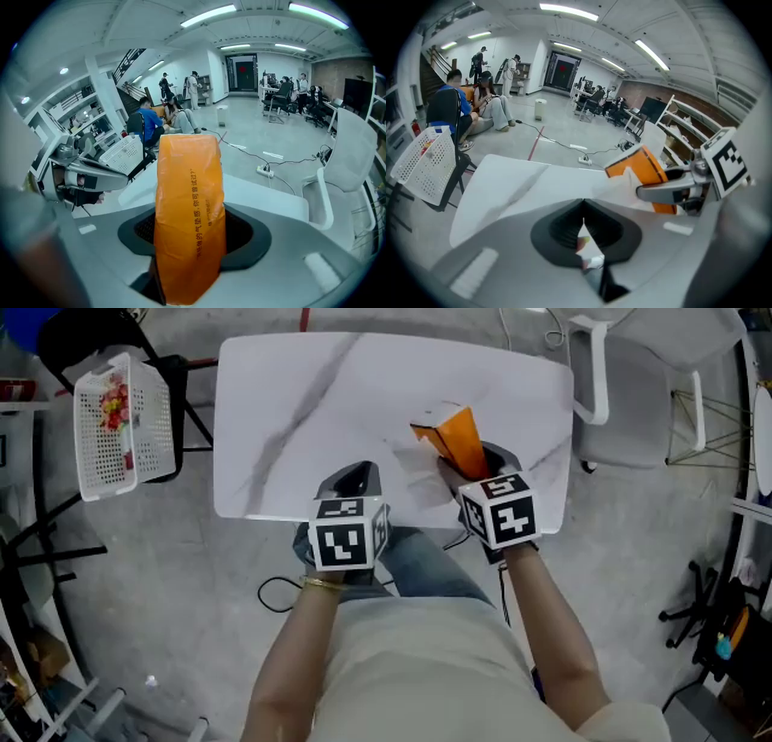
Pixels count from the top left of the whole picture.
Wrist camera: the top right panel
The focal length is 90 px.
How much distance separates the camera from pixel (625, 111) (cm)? It's 364.1 cm away.
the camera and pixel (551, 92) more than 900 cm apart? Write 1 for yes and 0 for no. 0
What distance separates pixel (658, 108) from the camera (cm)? Pixel (658, 108) sits about 244.4 cm away.
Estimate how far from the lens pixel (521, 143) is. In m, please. Somewhere near 1.113 m.
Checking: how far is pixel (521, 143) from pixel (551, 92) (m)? 5.097 m
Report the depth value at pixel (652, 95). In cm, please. Depth: 296.4 cm.
